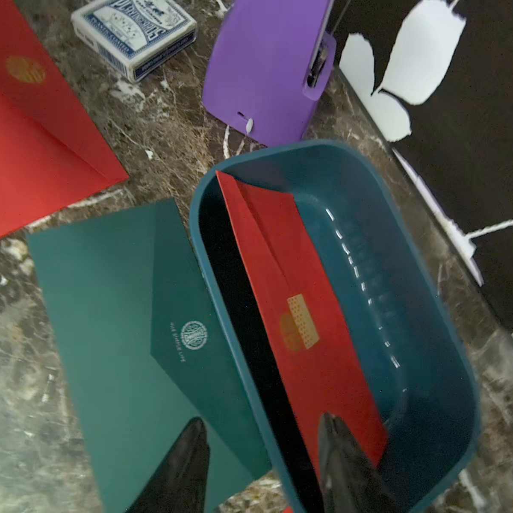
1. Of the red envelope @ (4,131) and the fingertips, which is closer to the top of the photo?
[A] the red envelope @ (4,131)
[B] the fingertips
A
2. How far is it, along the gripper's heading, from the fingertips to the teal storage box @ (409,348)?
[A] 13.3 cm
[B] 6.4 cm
A
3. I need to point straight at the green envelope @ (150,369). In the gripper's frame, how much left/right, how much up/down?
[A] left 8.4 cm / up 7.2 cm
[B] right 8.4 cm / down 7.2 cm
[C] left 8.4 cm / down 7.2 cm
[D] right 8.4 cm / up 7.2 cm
C
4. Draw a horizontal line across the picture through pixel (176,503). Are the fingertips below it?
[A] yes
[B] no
B
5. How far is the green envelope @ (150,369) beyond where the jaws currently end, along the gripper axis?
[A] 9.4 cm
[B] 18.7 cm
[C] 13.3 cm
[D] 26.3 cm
A
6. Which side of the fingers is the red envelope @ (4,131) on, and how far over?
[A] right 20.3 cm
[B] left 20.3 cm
B
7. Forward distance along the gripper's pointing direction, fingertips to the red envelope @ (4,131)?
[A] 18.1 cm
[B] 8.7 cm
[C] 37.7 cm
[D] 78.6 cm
A
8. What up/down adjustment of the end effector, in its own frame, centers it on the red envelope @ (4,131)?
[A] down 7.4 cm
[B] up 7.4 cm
B
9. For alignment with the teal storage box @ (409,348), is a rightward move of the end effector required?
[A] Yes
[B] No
A
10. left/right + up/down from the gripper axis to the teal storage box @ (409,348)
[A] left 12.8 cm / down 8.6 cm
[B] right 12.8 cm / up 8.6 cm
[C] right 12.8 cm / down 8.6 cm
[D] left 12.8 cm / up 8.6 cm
C
